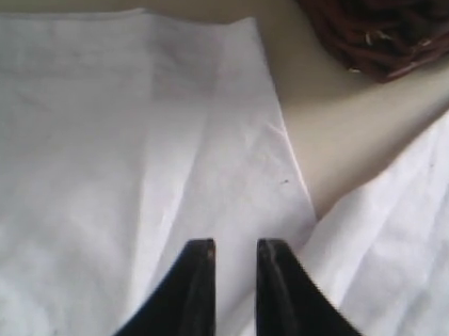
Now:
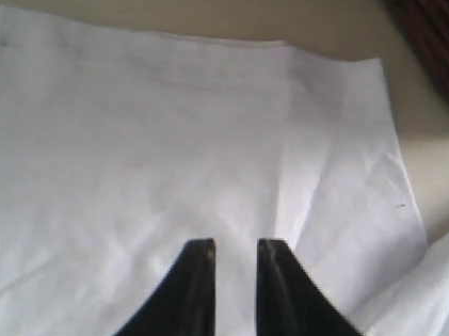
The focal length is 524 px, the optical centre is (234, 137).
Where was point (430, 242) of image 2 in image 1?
[317, 219]
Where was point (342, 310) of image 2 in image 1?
[219, 310]
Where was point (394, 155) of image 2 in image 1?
[276, 125]
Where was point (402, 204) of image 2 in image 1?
[286, 180]
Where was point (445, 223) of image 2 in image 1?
[337, 196]
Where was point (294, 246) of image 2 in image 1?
[163, 244]
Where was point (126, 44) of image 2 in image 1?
out of view
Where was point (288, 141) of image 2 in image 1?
[155, 123]
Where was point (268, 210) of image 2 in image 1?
[132, 206]
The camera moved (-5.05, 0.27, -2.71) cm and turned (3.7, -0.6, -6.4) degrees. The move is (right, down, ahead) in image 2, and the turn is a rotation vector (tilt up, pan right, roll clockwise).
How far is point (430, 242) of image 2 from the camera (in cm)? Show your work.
Match in image 1: (317, 219)
Lens distortion: small
Corrected for the turn = (317, 219) rotated by (-3.7, 0.6, 6.4) degrees = (312, 263)
Parallax in x = 312 - 430 = -118 px
Pixels from centre = 312 - 234 = 78 px
Depth = (focal length · move right - pixels from centre · move ahead) / parallax = (524 · (-5.05) - 78 · (-2.71)) / (-118) = (-2646.2 - (-211.38)) / (-118) = -2434.82 / (-118) = 20.6 cm
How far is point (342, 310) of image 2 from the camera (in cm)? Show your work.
Match in image 1: (219, 310)
Lens distortion: small
Corrected for the turn = (219, 310) rotated by (-3.7, 0.6, 6.4) degrees = (203, 346)
Parallax in x = 203 - 342 = -139 px
Pixels from centre = 203 - 234 = -31 px
Depth = (focal length · move right - pixels from centre · move ahead) / parallax = (524 · (-5.05) - (-31) · (-2.71)) / (-139) = (-2646.2 - 84.01) / (-139) = -2730.21 / (-139) = 19.6 cm
